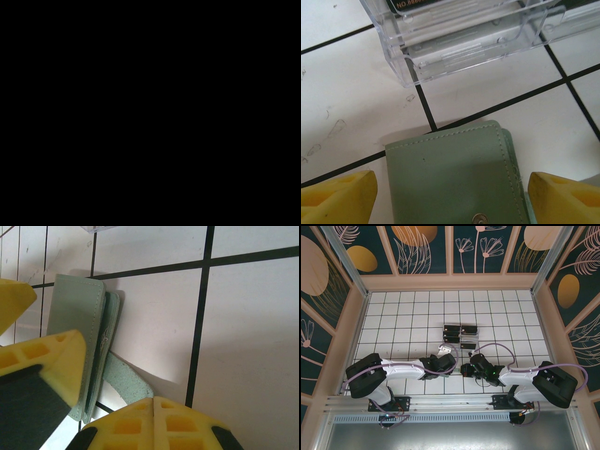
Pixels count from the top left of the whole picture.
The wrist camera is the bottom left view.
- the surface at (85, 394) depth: 136 millimeters
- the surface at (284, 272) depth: 71 millimeters
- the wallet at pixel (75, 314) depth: 135 millimeters
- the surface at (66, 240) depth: 181 millimeters
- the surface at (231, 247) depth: 83 millimeters
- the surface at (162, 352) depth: 107 millimeters
